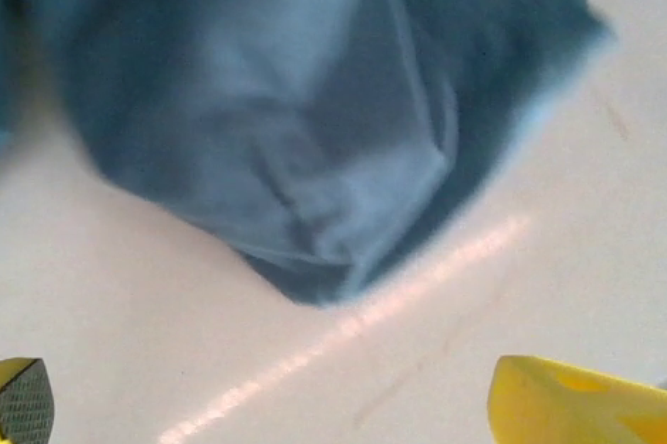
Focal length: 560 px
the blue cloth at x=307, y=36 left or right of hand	Right.
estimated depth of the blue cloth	16.4 centimeters.
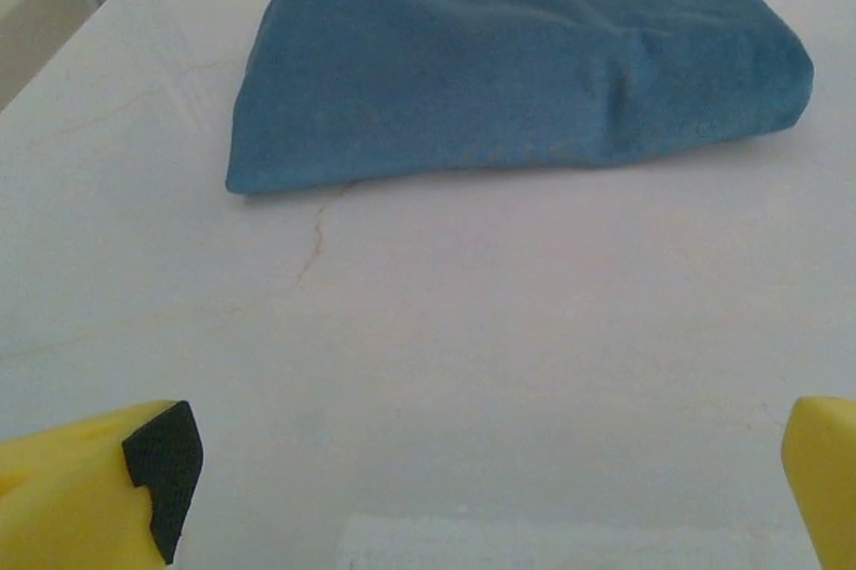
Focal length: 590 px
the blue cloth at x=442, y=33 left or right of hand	Left.
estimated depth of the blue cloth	23.6 centimeters.
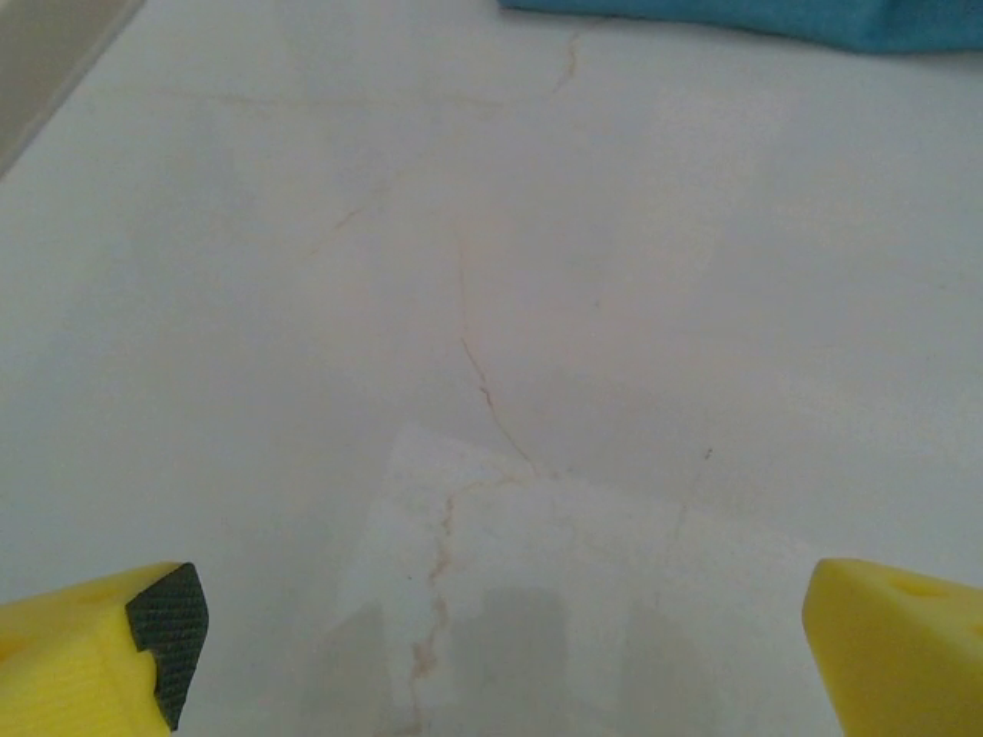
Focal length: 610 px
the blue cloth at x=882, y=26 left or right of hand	Right.
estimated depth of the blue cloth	22.4 centimeters.
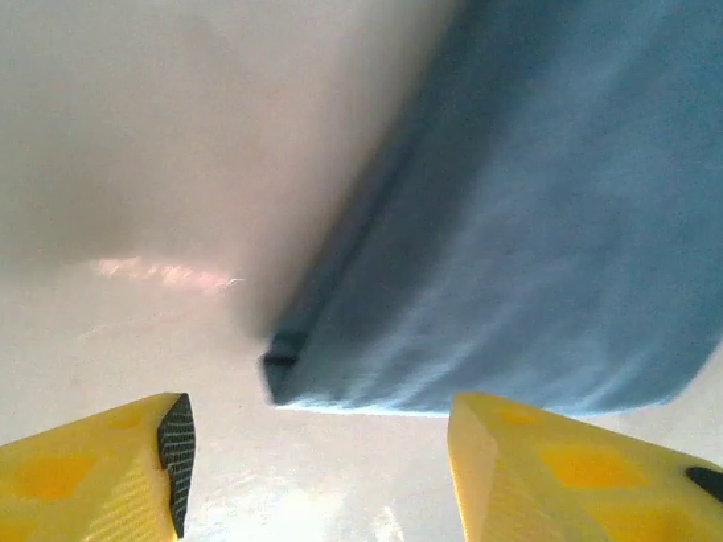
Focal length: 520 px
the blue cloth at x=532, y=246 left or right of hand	Right.
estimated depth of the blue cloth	14.7 centimeters.
